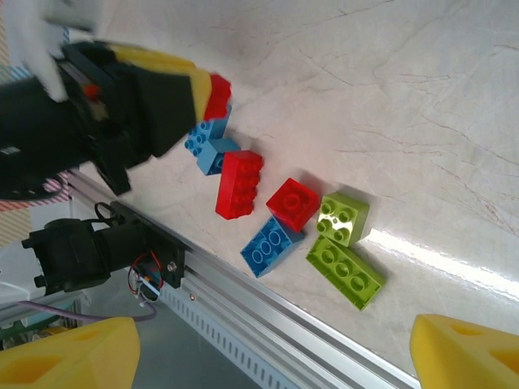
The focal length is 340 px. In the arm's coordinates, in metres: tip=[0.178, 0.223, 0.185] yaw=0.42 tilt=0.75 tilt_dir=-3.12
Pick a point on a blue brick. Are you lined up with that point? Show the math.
Blue brick: pixel (276, 239)
Spot straight below the gripper: (443, 218)
Gap right in the picture ≈ -0.134 m
Gap up in the picture ≈ -0.036 m
Picture right, in the arm's axes = (cos(yaw), sin(yaw)) = (cos(0.42), sin(0.42)) = (0.913, 0.408)
Picture up, in the arm's axes = (-sin(yaw), cos(yaw)) = (-0.408, 0.913)
Move = gap right * picture right + gap up * picture up = -0.134 * (0.913, 0.408) + (-0.036) * (-0.408, 0.913) = (-0.108, -0.088) m
New position = tip + move = (0.178, 0.223) + (-0.108, -0.088) = (0.070, 0.135) m
Distance to move = sqrt((-0.108)^2 + (-0.088)^2) = 0.139 m
Lined up (within 0.02 m)? 0.139 >= 0.02, so no
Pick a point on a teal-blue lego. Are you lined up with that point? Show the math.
Teal-blue lego: pixel (208, 130)
Spot straight below the gripper: (443, 218)
Gap right in the picture ≈ -0.219 m
Gap up in the picture ≈ 0.064 m
Picture right, in the arm's axes = (cos(yaw), sin(yaw)) = (cos(0.42), sin(0.42)) = (0.913, 0.408)
Picture up, in the arm's axes = (-sin(yaw), cos(yaw)) = (-0.408, 0.913)
Move = gap right * picture right + gap up * picture up = -0.219 * (0.913, 0.408) + 0.064 * (-0.408, 0.913) = (-0.226, -0.031) m
New position = tip + move = (0.178, 0.223) + (-0.226, -0.031) = (-0.048, 0.192) m
Distance to move = sqrt((-0.226)^2 + (-0.031)^2) = 0.228 m
Lined up (within 0.02 m)? 0.228 >= 0.02, so no
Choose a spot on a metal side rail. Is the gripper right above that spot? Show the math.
Metal side rail: pixel (310, 368)
Spot straight below the gripper: (443, 218)
Gap right in the picture ≈ -0.109 m
Gap up in the picture ≈ -0.169 m
Picture right, in the arm's axes = (cos(yaw), sin(yaw)) = (cos(0.42), sin(0.42)) = (0.913, 0.408)
Picture up, in the arm's axes = (-sin(yaw), cos(yaw)) = (-0.408, 0.913)
Move = gap right * picture right + gap up * picture up = -0.109 * (0.913, 0.408) + (-0.169) * (-0.408, 0.913) = (-0.031, -0.199) m
New position = tip + move = (0.178, 0.223) + (-0.031, -0.199) = (0.147, 0.024) m
Distance to move = sqrt((-0.031)^2 + (-0.199)^2) = 0.201 m
Lined up (within 0.02 m)? 0.201 >= 0.02, so no
